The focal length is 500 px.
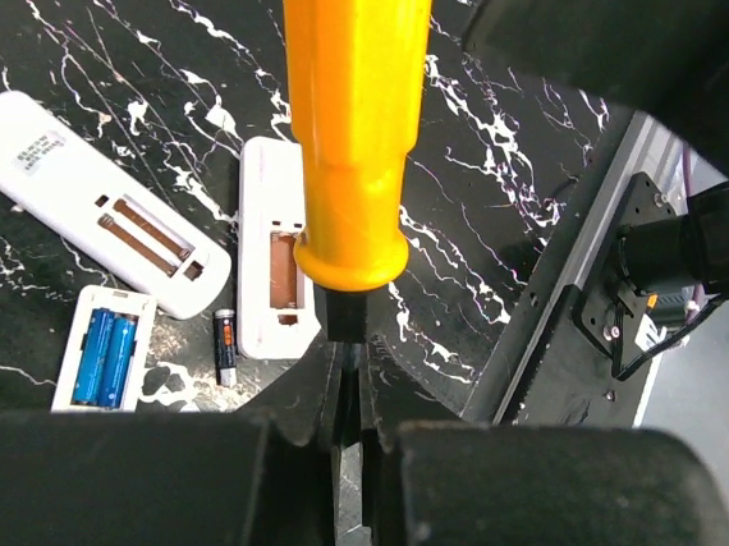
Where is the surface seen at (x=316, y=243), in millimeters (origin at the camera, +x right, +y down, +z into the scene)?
(-7, -5, 77)

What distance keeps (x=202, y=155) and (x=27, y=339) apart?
0.135 meters

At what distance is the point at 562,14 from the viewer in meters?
0.105

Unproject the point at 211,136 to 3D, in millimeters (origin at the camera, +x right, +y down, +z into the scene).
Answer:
(-93, -83, 300)

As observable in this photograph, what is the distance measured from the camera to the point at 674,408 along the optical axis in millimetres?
480

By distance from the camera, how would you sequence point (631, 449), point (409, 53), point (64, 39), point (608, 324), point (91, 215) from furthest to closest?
point (608, 324) → point (64, 39) → point (91, 215) → point (409, 53) → point (631, 449)

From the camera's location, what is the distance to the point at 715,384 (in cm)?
52.1

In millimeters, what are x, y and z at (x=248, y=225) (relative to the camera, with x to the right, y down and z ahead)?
(-66, -27, 284)

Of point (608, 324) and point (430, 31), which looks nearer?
point (430, 31)

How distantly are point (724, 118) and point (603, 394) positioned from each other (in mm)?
349

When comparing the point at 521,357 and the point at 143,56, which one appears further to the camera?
the point at 521,357

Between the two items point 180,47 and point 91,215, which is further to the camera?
point 180,47

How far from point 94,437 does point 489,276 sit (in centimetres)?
37.8

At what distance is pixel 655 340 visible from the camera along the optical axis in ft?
1.587

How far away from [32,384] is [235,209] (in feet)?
0.456

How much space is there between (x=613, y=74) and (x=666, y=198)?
18.88 inches

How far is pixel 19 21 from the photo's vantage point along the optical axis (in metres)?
0.258

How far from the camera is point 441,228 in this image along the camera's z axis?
377mm

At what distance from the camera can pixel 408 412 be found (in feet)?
0.265

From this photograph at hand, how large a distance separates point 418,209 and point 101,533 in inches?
13.80

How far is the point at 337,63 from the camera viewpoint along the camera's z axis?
57mm

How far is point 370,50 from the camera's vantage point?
0.184 feet

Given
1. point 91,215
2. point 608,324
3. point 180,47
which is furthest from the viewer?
point 608,324
